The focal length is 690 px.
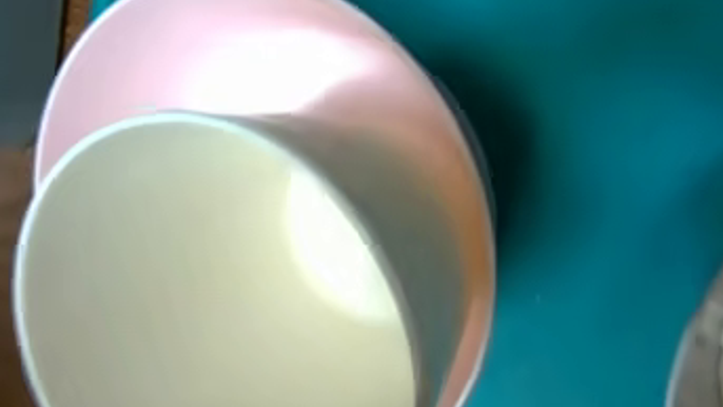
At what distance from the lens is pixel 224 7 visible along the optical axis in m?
0.147

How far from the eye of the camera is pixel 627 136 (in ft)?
0.520

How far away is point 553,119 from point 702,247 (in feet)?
0.147

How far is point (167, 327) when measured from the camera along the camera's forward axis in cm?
13.6

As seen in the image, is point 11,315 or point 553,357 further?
point 11,315

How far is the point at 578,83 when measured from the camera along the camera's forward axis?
6.32 inches

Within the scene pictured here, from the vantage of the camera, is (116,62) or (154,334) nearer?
(154,334)

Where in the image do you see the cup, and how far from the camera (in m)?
(211, 365), 0.138 m

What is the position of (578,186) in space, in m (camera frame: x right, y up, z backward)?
(0.052, 0.004, -0.165)

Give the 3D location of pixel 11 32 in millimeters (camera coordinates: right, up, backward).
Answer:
(-108, 53, -210)

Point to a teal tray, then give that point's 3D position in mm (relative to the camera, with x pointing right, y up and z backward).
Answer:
(635, 51), at (61, 34, -154)

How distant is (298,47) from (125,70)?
46 millimetres

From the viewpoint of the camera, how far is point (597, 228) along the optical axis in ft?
0.543

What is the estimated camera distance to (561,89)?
16.2 cm

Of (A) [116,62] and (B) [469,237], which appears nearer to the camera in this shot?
(B) [469,237]

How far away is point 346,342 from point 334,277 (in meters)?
0.016

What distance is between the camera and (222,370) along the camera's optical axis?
139 millimetres

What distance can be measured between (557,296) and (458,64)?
63 mm

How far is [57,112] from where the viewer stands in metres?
0.166
